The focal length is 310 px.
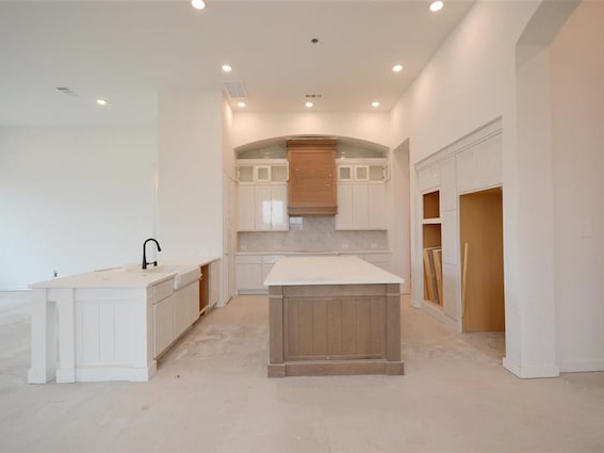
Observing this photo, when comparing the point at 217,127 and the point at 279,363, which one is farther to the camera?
the point at 217,127

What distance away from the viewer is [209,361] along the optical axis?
285cm

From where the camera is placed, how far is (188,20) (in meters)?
3.26

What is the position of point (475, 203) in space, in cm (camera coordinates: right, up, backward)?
(199, 27, -351)

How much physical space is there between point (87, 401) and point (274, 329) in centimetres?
136

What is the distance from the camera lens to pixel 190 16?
319cm

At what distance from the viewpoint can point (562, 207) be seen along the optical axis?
2494 millimetres

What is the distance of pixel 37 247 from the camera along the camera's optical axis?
642cm

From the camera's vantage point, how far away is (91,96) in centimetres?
506

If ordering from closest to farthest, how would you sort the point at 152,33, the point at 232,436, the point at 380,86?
the point at 232,436 < the point at 152,33 < the point at 380,86

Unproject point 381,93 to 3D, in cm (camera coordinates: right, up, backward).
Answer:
(131, 218, -505)

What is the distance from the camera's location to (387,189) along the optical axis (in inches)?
238

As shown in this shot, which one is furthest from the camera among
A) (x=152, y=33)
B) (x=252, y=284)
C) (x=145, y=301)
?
(x=252, y=284)

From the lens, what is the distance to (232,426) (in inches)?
73.4

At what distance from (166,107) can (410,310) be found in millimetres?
4868

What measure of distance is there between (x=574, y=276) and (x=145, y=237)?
666cm

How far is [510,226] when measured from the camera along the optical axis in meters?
2.52

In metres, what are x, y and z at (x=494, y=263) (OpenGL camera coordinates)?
(2.19, -0.42, -3.47)

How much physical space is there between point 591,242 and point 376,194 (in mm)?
3790

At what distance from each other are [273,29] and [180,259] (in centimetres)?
314

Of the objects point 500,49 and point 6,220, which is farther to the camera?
point 6,220

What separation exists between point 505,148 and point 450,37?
1.74 m

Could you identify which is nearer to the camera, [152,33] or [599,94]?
[599,94]
